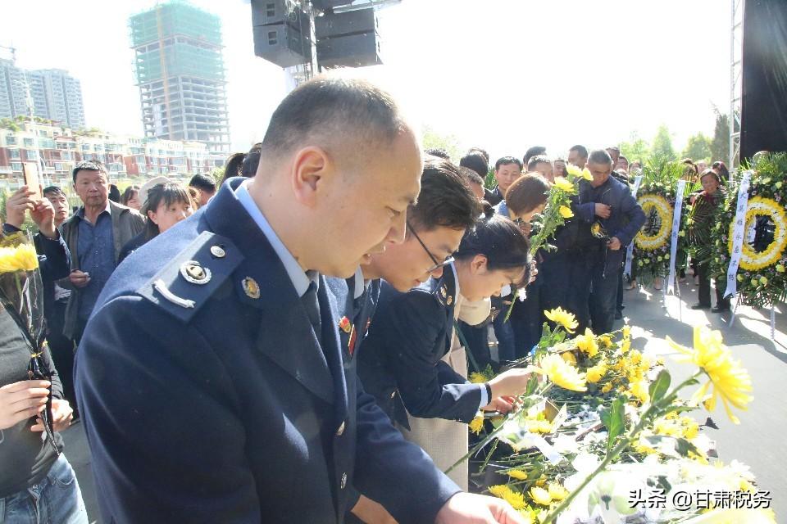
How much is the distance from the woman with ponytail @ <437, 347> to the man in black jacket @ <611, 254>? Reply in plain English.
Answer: Straight-line distance, the woman with ponytail @ <437, 347> to the man in black jacket @ <611, 254>: 3.02 meters.
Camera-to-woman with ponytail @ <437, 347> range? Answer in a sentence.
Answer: The camera is separated from the woman with ponytail @ <437, 347> by 1.86 meters.
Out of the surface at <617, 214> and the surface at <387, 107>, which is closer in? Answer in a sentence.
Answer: When the surface at <617, 214> and the surface at <387, 107> are compared by distance to the camera, the closer is the surface at <387, 107>.
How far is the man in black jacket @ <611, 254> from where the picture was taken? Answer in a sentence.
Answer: Judging by eye, the man in black jacket @ <611, 254> is 4.45 meters from the camera.
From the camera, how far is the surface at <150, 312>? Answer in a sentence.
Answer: The distance from the camera to the surface at <150, 312> is 1.05 meters.
